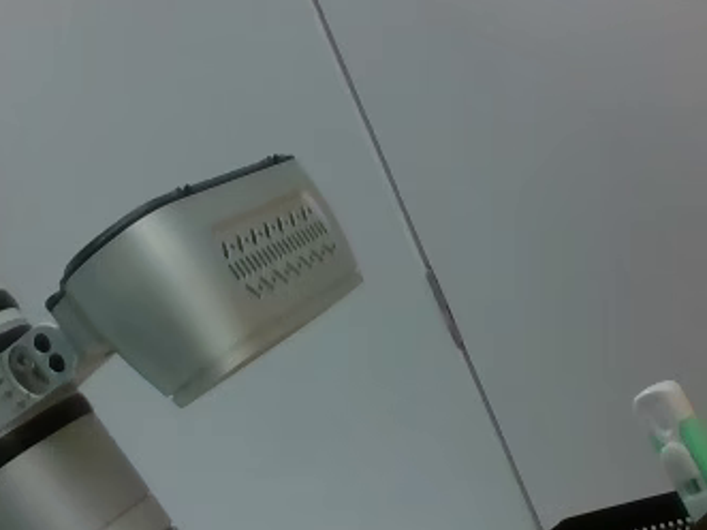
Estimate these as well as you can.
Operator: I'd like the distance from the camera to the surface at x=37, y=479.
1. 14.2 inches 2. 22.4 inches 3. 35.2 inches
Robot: 1. 14.2 inches
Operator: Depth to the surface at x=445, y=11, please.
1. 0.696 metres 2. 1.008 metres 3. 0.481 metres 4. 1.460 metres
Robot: 1. 0.696 metres
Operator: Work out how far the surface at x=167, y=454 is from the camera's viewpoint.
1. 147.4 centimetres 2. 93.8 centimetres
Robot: 2. 93.8 centimetres
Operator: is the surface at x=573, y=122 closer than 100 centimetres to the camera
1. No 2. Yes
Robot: 2. Yes
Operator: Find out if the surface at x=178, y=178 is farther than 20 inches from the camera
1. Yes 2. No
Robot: 1. Yes
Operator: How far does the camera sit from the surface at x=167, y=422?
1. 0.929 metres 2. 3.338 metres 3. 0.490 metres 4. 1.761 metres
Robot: 1. 0.929 metres
